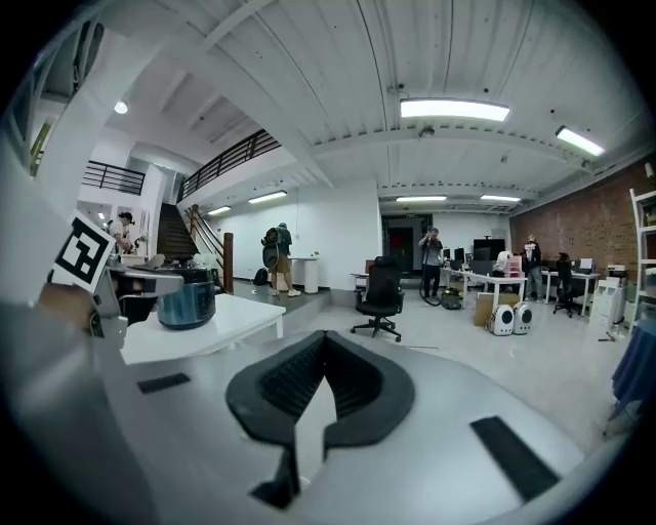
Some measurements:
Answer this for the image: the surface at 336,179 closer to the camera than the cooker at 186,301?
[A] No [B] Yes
[A] No
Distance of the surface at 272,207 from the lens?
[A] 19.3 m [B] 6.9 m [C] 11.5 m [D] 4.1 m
[D] 4.1 m
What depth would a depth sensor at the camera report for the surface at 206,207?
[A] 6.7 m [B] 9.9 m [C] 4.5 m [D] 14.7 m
[C] 4.5 m
